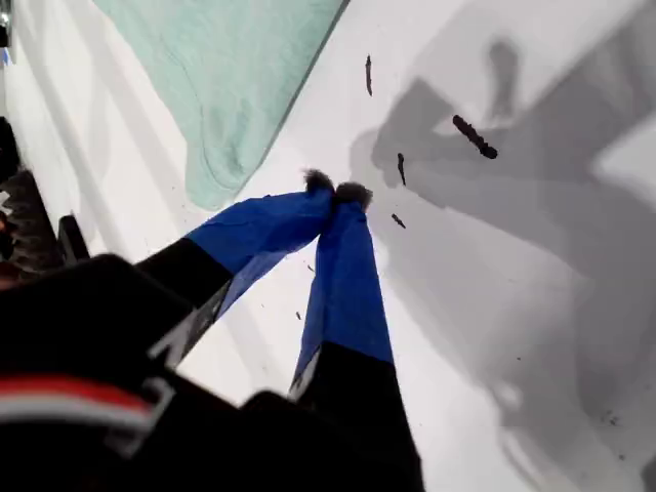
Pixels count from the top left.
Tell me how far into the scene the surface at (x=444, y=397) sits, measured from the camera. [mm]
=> 156mm
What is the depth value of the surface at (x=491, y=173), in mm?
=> 118mm
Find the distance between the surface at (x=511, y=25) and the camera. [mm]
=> 104mm
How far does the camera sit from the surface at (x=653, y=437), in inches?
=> 4.3in
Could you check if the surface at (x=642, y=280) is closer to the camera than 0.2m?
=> Yes
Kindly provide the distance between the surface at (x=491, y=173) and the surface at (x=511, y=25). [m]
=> 0.032m
